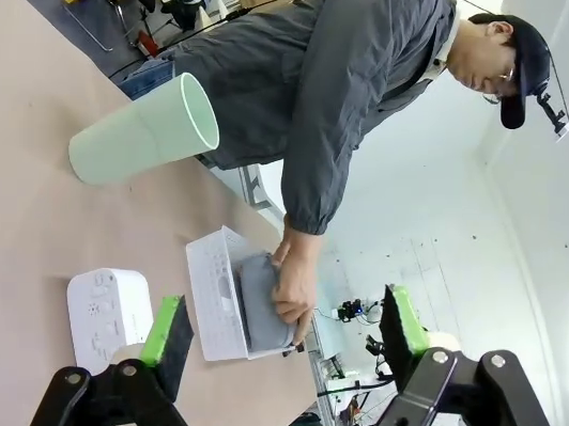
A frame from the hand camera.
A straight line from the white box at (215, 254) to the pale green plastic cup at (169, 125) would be 0.280 m long.
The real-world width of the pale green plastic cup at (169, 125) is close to 0.073 m.
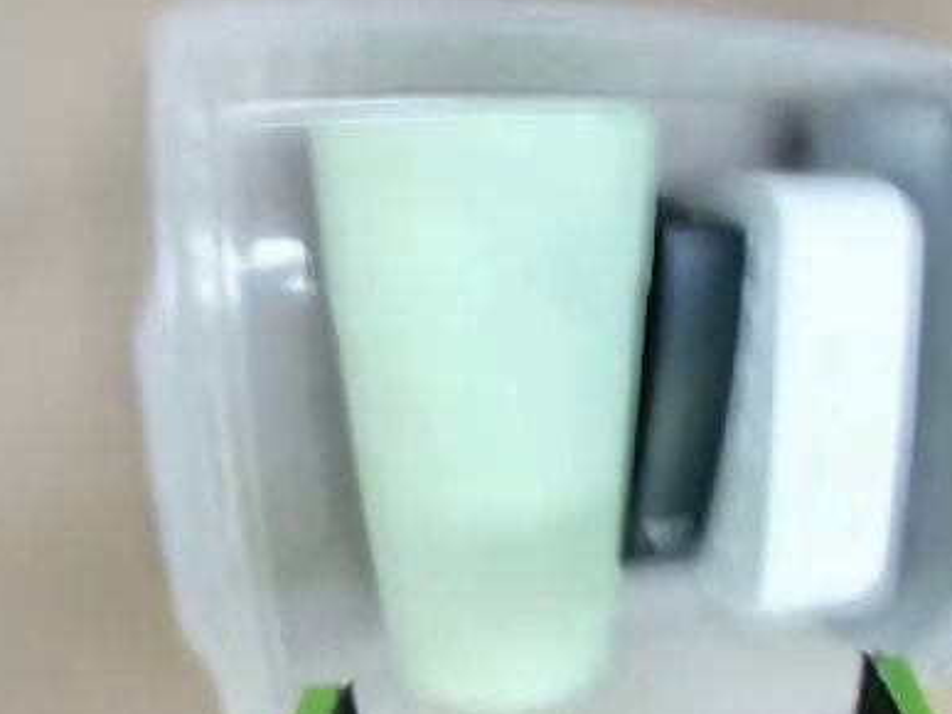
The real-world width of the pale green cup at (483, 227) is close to 0.078 m.
